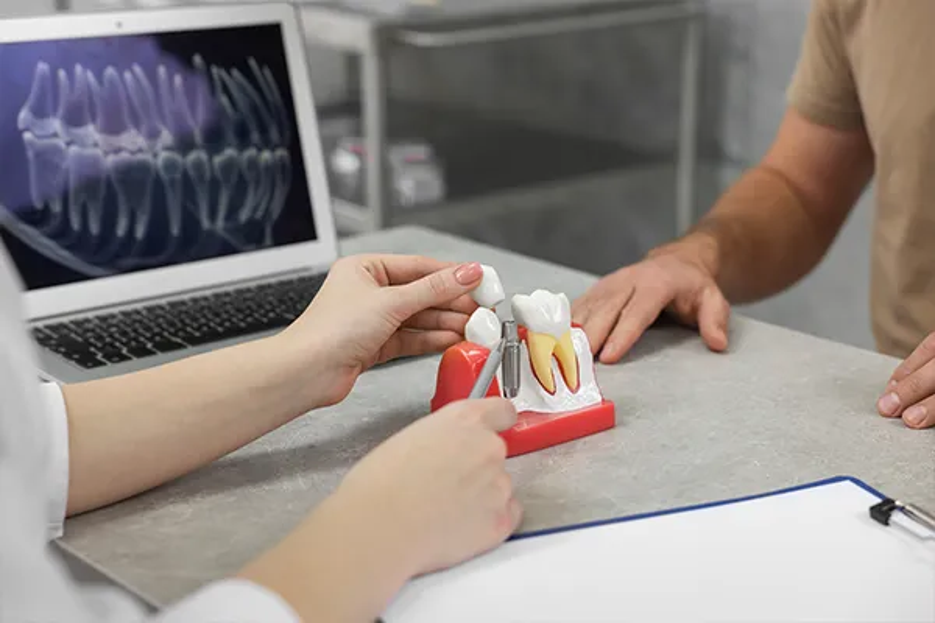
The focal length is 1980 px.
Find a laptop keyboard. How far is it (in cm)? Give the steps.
Pixel: (179, 321)
Edges: (39, 343), (317, 293)
Size in the image = √((317 - 39)² + (343 - 293)²) = 282 px
Real size ≈ 22.5 cm
Distance = focal length · real size / size in the image = 1980 · 22.5 / 282 = 158.0 cm
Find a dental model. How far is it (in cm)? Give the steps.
Pixel: (541, 369)
Edges: (474, 292), (592, 433)
Size in the image = √((592 - 474)² + (433 - 292)²) = 184 px
Real size ≈ 12.5 cm
Distance = focal length · real size / size in the image = 1980 · 12.5 / 184 = 134.5 cm
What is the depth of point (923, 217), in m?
1.79
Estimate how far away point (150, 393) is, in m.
1.29
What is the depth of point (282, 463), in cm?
131.2
